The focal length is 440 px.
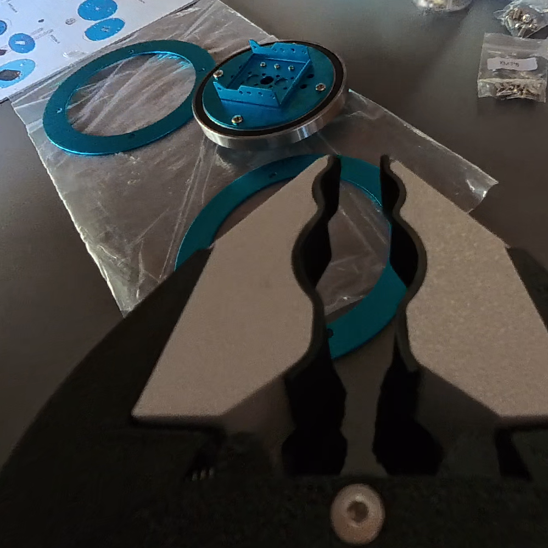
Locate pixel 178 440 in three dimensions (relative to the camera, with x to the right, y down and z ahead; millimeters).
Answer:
(-12, 22, 69)

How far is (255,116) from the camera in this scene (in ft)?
0.806

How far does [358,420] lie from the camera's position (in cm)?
17.0

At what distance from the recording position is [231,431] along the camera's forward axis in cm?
6.9

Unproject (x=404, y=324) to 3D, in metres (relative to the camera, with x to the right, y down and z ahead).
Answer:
(0.024, 0.008, 0.076)

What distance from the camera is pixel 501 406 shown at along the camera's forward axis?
0.062 meters

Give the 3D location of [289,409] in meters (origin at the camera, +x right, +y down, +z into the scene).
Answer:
(0.004, 0.021, 0.075)

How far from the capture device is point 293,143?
0.830 feet

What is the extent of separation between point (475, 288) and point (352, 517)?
0.148ft

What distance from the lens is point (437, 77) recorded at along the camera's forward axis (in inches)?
9.69

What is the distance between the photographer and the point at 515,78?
226 mm

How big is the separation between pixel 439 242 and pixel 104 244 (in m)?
0.203

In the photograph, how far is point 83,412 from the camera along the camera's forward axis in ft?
0.246

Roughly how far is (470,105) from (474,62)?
4.2cm

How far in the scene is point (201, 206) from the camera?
249 millimetres
